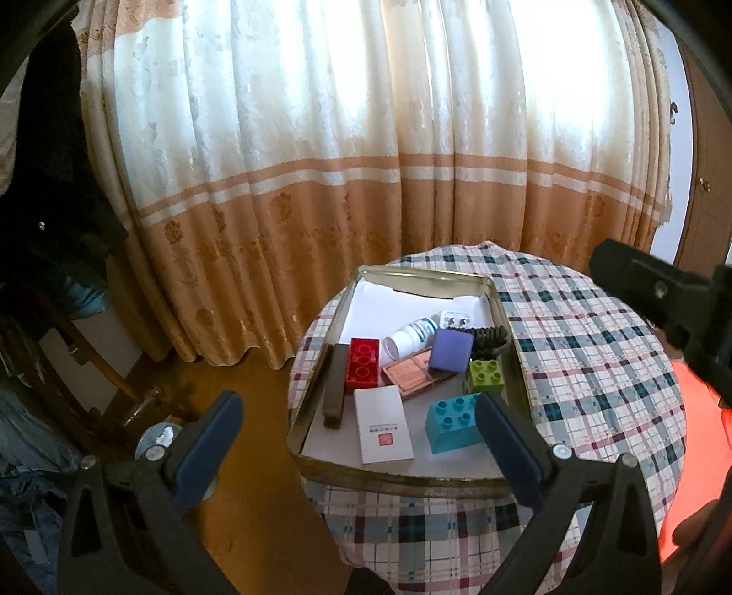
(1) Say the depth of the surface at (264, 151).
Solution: roughly 585 mm
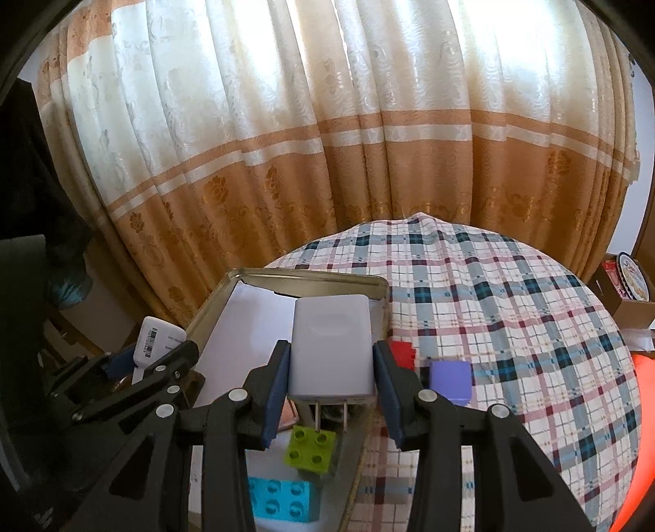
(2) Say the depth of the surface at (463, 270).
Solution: roughly 301 mm
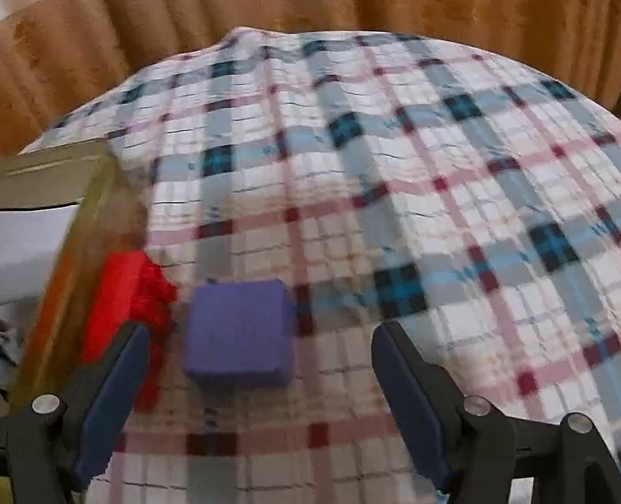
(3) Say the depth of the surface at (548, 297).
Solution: roughly 143 mm
